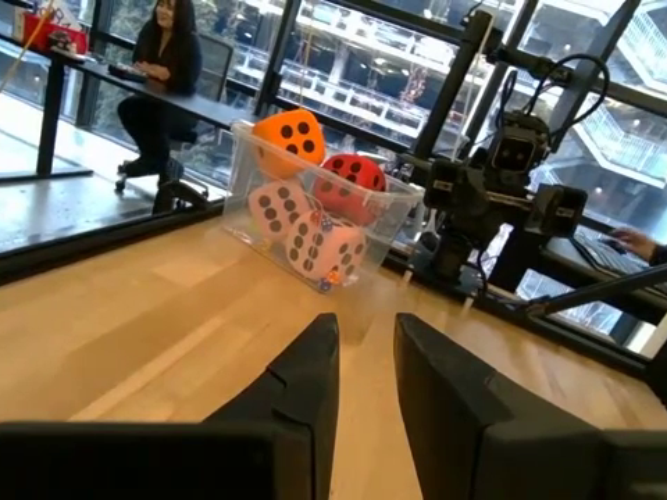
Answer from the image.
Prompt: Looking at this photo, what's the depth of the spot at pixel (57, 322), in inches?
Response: It's 14.0 inches away.

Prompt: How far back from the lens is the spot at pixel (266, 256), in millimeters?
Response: Looks like 616 millimeters.

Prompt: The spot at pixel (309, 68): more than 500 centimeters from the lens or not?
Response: no

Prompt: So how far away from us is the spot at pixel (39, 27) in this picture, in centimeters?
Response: 229.1 centimeters, roughly.

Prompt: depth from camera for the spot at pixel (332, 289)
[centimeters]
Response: I'd estimate 59.0 centimeters.

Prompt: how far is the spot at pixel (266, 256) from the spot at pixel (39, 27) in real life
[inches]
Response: Around 98.5 inches.

